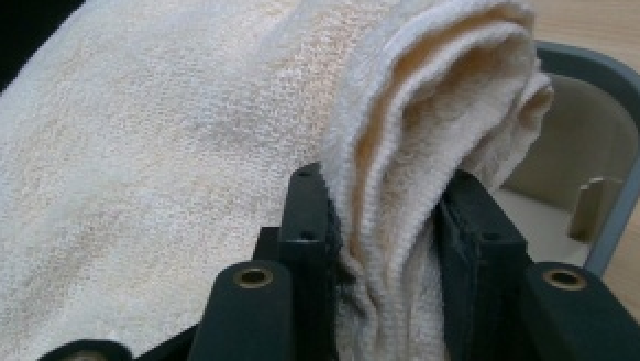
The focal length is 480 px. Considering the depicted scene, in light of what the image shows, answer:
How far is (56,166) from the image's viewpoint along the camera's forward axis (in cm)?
13.9

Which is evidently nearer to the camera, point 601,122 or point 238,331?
point 238,331

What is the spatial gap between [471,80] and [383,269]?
41 mm

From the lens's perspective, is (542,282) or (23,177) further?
(23,177)

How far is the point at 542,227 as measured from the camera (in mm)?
219

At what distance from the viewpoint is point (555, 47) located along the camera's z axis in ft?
0.569

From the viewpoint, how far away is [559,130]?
18.9 centimetres

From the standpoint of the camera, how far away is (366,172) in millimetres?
88

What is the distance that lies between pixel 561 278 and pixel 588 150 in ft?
0.439

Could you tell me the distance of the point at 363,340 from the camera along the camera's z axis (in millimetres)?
87

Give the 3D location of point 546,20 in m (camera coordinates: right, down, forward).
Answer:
(0.156, -0.109, 0.319)

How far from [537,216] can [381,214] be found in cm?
16.3

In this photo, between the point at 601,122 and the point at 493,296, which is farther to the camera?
the point at 601,122

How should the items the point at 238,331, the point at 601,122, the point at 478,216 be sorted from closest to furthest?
the point at 238,331 < the point at 478,216 < the point at 601,122

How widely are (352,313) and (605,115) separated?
0.440ft

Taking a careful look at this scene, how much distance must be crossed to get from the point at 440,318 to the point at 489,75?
4.8 cm

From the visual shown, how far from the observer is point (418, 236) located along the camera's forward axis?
9.1 cm

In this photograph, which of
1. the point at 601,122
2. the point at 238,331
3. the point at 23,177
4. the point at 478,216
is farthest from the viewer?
the point at 601,122

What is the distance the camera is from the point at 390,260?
0.287 ft

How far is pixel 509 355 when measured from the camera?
78 mm

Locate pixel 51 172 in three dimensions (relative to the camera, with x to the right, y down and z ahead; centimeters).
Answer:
(-7.6, -0.2, 13.8)

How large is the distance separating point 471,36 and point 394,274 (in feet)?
0.150

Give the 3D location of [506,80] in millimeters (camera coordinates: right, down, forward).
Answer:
(38, -20, 94)
